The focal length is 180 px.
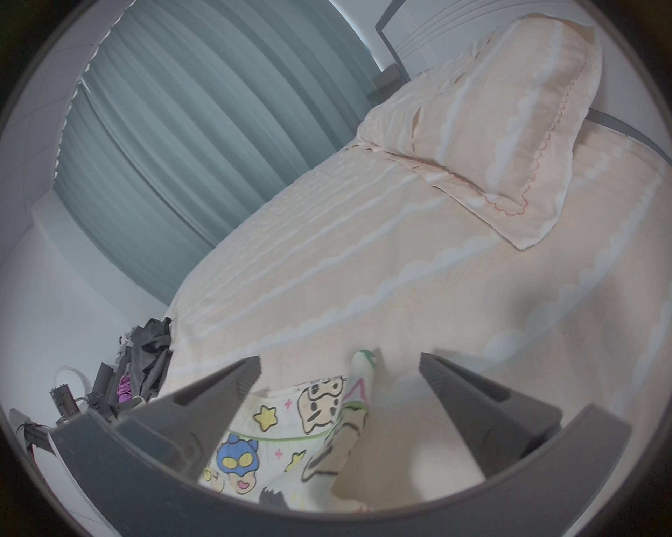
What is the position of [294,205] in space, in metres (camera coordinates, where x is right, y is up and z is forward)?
(-0.122, 0.190, 0.512)

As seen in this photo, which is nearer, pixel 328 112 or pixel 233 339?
pixel 233 339

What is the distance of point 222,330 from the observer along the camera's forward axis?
0.897 ft

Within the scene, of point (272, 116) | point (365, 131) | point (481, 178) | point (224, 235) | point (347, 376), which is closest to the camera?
point (347, 376)

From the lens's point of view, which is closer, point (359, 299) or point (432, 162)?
point (359, 299)

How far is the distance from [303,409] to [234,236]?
0.94 metres

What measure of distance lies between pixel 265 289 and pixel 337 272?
137 millimetres

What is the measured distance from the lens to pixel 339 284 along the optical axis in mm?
183

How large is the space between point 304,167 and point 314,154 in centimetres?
11.0

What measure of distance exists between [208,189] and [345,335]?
1.49m

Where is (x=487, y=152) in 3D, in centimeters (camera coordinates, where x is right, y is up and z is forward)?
(14.3, 11.0, 12.0)

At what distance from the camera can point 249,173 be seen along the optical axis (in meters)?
1.08

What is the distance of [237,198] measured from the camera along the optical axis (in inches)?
46.13

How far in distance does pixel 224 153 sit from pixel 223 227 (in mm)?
572

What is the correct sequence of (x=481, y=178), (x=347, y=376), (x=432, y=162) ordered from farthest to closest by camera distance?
(x=432, y=162), (x=481, y=178), (x=347, y=376)

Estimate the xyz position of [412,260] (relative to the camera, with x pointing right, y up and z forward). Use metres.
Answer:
(0.066, 0.007, 0.148)

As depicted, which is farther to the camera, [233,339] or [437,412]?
[233,339]

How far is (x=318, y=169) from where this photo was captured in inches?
27.46

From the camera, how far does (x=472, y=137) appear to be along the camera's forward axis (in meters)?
0.13

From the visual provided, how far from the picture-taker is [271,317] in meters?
0.21

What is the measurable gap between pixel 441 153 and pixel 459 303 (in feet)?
0.60

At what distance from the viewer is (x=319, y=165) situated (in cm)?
74.5

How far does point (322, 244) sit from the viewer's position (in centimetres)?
25.5
